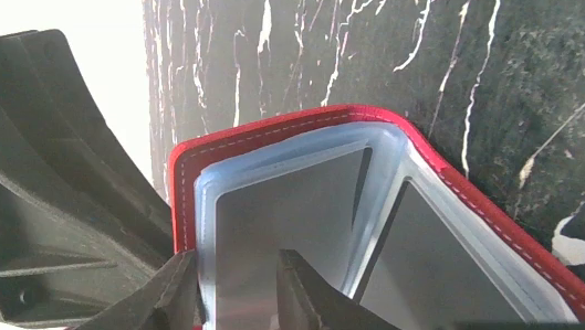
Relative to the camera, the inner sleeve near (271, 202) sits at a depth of 14.3cm.
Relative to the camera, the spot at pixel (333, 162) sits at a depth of 14.9cm.
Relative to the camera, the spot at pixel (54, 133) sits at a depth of 16.8cm.
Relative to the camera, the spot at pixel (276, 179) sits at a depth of 14.0cm.
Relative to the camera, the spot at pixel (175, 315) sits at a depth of 9.7cm.
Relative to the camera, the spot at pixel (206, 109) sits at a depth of 36.2cm.
